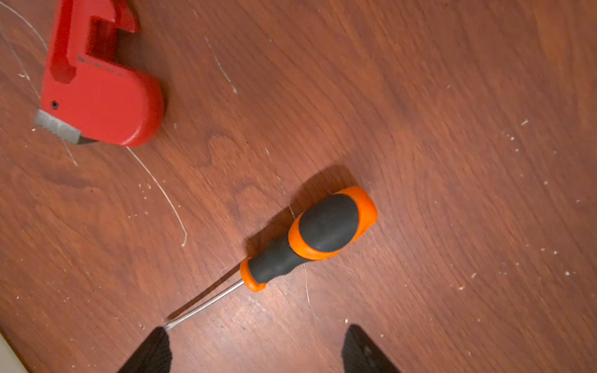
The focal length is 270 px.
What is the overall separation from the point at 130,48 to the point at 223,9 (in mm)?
54

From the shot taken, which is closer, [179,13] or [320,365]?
[179,13]

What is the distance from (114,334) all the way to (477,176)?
245 mm

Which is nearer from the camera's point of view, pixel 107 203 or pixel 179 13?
pixel 179 13

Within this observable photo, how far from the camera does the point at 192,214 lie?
0.512 feet

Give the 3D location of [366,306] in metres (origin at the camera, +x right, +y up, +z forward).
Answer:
(0.040, -0.069, 0.174)

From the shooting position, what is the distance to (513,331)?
18.1 cm

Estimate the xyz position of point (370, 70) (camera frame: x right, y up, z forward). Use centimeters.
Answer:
(3.4, 5.4, 14.2)

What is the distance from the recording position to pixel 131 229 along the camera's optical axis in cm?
15.7

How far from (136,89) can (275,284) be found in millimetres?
128

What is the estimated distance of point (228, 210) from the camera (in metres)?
0.156

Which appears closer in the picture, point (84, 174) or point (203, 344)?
point (84, 174)

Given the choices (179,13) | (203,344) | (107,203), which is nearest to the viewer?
(179,13)

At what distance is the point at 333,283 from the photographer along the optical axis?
17.0 cm

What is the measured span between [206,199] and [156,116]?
0.051m

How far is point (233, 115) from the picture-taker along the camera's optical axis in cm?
14.4

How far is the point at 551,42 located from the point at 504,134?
0.041 meters

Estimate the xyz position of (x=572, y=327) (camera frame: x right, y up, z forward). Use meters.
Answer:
(0.153, -0.076, 0.181)

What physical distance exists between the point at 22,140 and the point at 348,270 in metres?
0.209

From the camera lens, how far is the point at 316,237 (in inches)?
5.38

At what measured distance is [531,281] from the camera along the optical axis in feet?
0.569

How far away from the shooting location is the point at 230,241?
0.161m

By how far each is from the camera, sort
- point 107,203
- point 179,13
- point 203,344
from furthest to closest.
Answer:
1. point 203,344
2. point 107,203
3. point 179,13
